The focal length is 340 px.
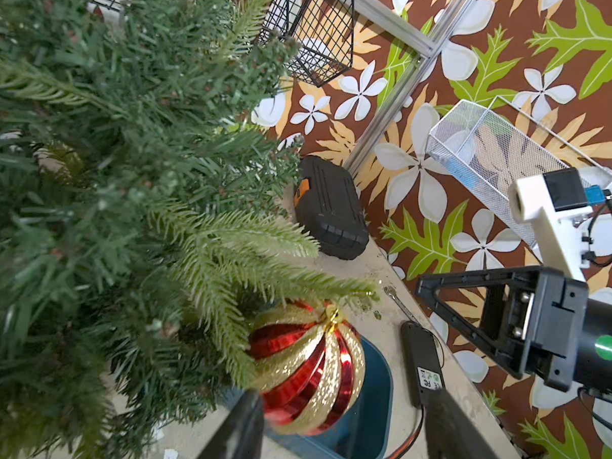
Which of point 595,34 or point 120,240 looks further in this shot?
point 595,34

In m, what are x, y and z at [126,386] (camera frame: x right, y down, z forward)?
(-0.102, 0.084, 0.214)

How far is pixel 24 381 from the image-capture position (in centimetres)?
16.2

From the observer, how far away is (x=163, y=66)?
0.171 meters

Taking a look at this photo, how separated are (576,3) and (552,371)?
66.4 cm

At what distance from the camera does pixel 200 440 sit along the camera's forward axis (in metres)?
0.390

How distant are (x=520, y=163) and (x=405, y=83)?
1.063 ft

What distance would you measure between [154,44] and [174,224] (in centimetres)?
8.5

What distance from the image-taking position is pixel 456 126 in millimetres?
659

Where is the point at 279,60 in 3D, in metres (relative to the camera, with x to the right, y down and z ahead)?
(-0.011, -0.070, 0.150)

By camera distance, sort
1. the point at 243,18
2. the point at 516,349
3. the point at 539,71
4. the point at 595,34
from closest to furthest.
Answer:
the point at 516,349 → the point at 243,18 → the point at 595,34 → the point at 539,71

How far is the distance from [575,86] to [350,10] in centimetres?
42.3

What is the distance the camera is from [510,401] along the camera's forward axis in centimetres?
66.8

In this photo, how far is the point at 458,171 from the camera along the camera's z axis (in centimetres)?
62.3

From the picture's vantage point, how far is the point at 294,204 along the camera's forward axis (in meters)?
0.746

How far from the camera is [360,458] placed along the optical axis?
0.420 metres

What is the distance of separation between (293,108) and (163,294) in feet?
1.961

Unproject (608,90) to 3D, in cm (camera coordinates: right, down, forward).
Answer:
(51.4, -22.2, 51.0)

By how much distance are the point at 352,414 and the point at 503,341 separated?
34.2cm

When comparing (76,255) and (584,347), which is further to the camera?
(584,347)

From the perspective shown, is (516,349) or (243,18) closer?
(516,349)

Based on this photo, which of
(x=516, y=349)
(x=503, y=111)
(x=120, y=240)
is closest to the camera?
(x=120, y=240)

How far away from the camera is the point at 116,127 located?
162 mm
